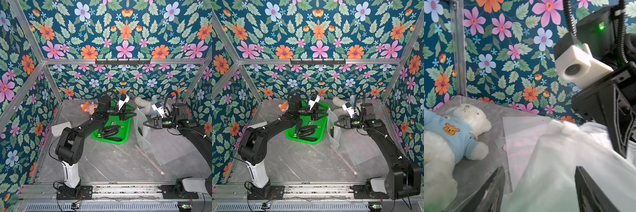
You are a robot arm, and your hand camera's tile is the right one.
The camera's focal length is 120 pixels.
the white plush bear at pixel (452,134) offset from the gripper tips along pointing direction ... 19.7 cm
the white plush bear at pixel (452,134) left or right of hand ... left
